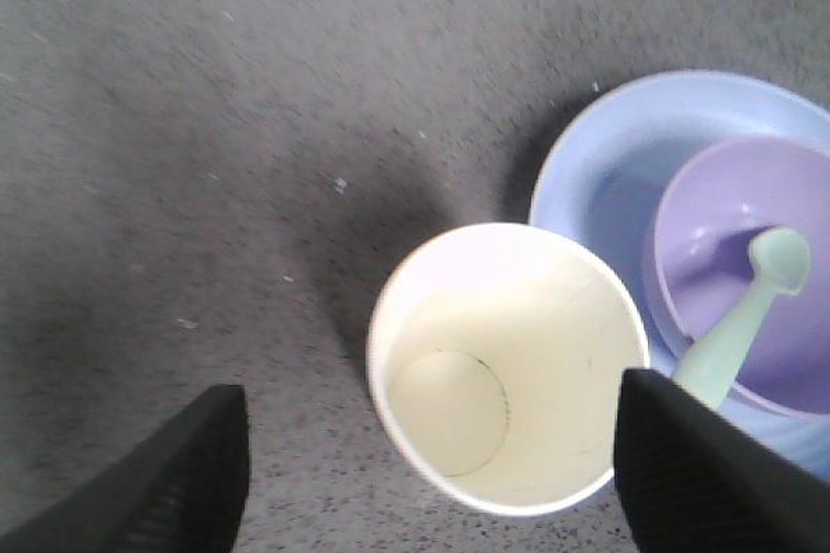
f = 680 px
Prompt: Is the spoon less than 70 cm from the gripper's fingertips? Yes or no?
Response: yes

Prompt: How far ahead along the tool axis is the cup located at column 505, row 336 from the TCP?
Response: around 14.6 cm

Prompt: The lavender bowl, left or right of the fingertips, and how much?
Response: 19.2 cm to the right

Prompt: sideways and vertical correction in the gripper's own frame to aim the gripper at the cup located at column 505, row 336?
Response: 3.3 cm to the right; 6.5 cm down

